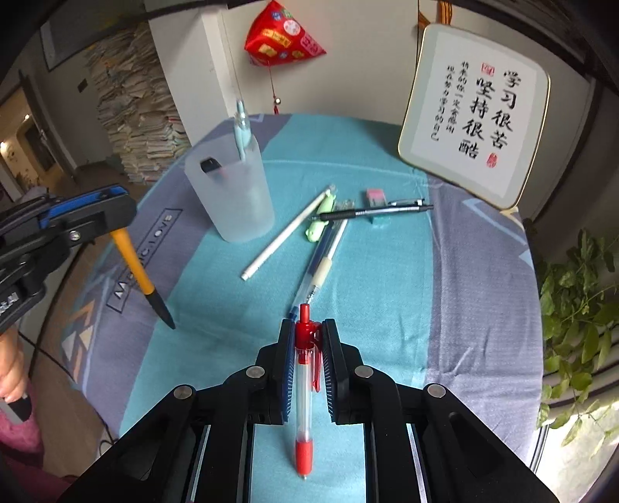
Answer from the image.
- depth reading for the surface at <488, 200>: 247 mm.
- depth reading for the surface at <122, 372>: 175 mm.
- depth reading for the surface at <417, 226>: 240 mm.
